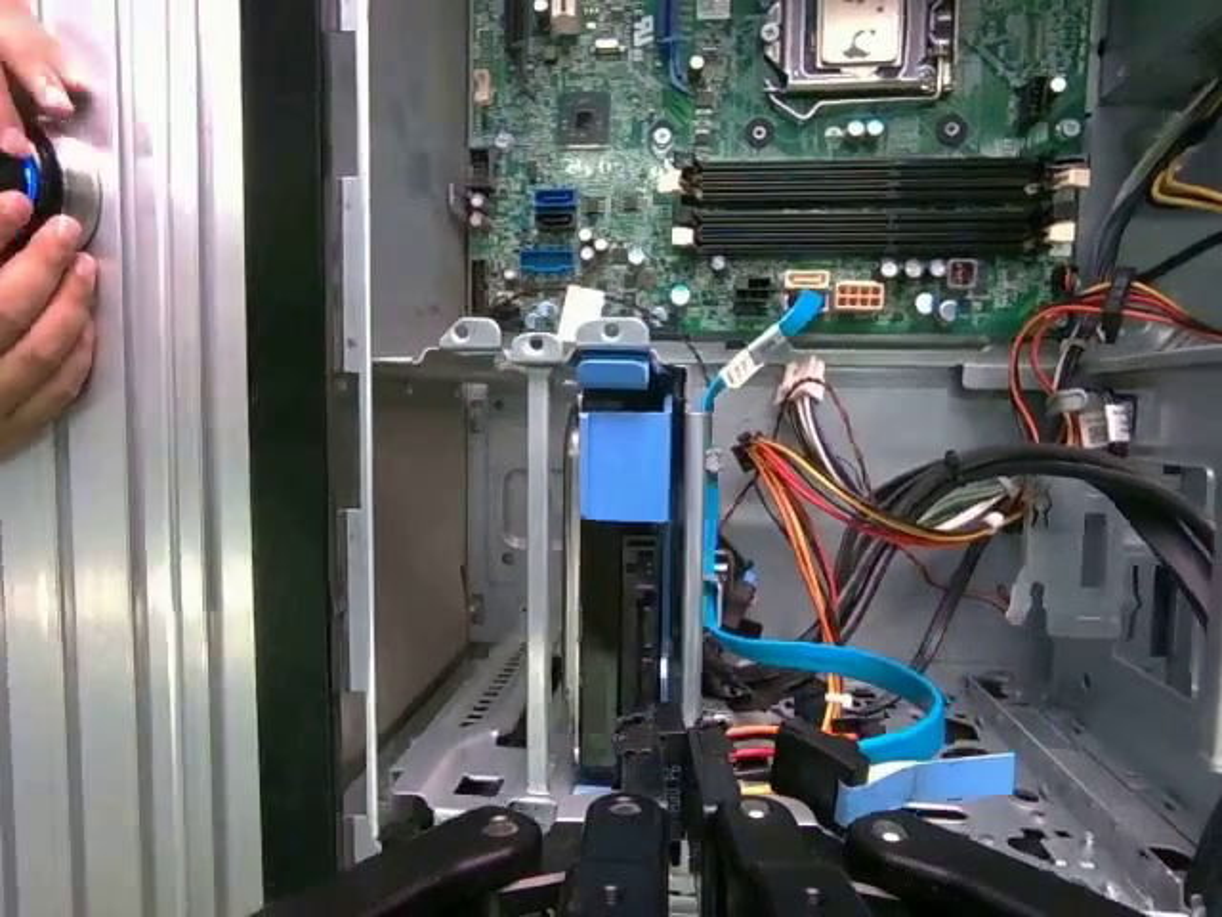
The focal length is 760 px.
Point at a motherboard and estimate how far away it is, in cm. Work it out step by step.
Location: (697, 161)
Edge pixels: (470, 170), (1087, 170)
Apparent size = 1087 − 470 = 617 px
True size ≈ 24.0 cm
Depth = focal length × true size / apparent size = 760 × 24.0 / 617 = 29.6 cm
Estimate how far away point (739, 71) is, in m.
0.308
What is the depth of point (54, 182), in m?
0.350
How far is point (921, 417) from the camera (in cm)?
32.1
